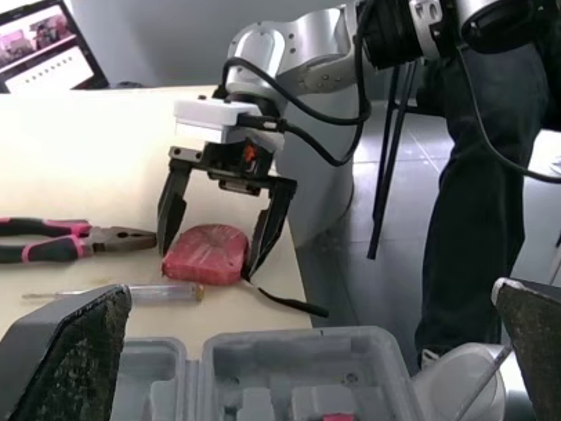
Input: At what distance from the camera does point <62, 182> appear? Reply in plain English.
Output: Roughly 496 mm.
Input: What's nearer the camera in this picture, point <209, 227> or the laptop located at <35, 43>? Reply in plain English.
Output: Looks like point <209, 227>.
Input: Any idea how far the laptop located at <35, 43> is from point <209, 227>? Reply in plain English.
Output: Roughly 707 mm in a straight line.
